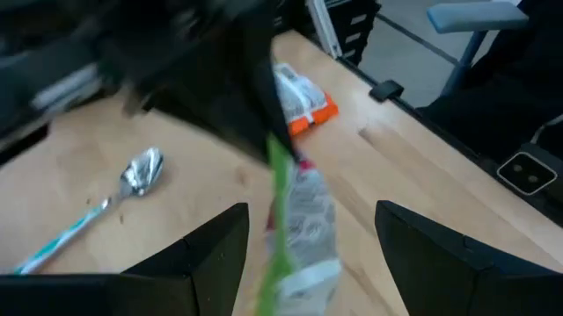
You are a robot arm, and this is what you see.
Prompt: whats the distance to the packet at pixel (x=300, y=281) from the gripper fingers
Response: The gap between the jaw tips and the packet at pixel (x=300, y=281) is about 4.7 cm.

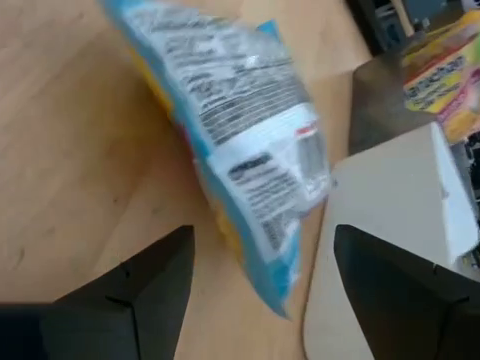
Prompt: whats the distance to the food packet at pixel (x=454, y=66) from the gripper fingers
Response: The gap between the jaw tips and the food packet at pixel (x=454, y=66) is about 36.1 cm.

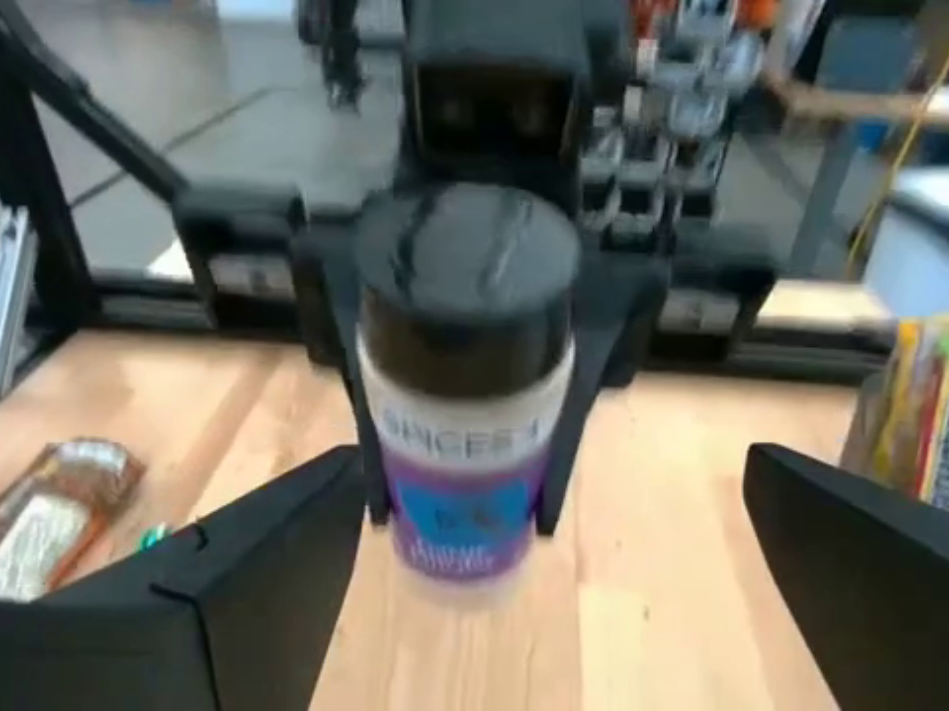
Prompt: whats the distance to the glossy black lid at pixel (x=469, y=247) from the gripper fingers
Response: The gap between the jaw tips and the glossy black lid at pixel (x=469, y=247) is about 4.5 cm.

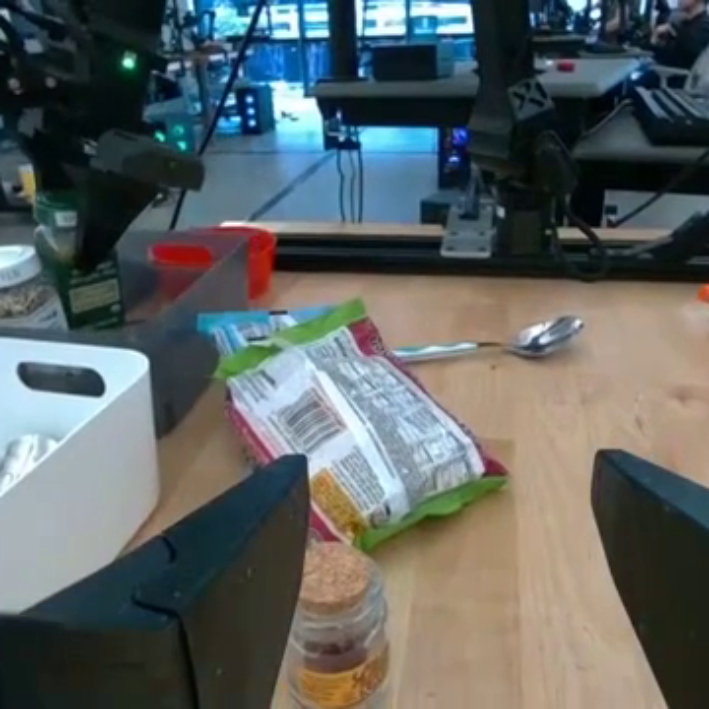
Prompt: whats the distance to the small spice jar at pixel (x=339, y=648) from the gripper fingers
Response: The gap between the jaw tips and the small spice jar at pixel (x=339, y=648) is about 14.0 cm.

